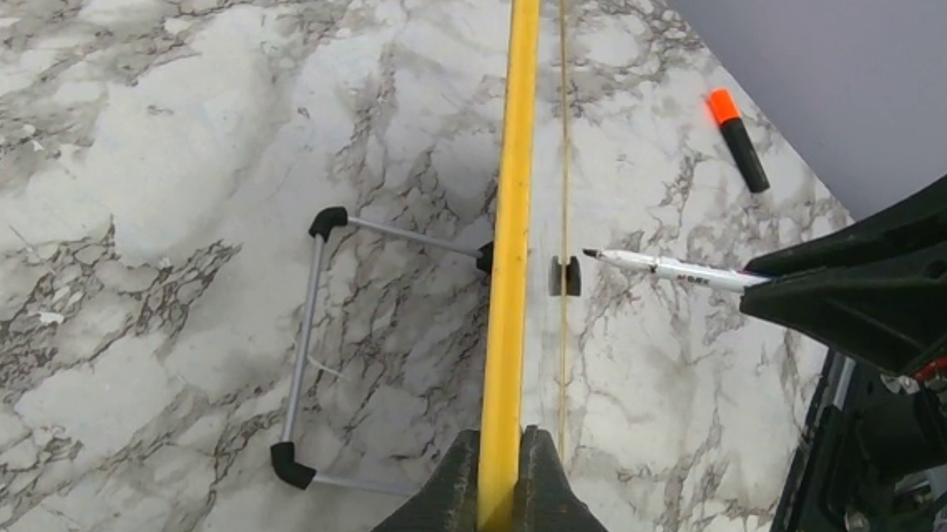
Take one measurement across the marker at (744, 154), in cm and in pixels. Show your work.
Actual size ≈ 10.8 cm
Endpoints: (715, 90), (761, 190)
Size in pixels = sqrt((761 - 715)^2 + (190 - 90)^2) = 110 px
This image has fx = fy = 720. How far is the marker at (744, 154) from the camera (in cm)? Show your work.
Depth = focal length * actual size / size in pixels = 720 * 10.8 / 110 = 70.7 cm
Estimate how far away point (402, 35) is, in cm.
49.2
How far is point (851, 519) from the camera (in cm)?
56.0
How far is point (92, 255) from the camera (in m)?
0.325
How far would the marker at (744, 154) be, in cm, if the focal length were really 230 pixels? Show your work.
Depth = focal length * actual size / size in pixels = 230 * 10.8 / 110 = 22.6 cm
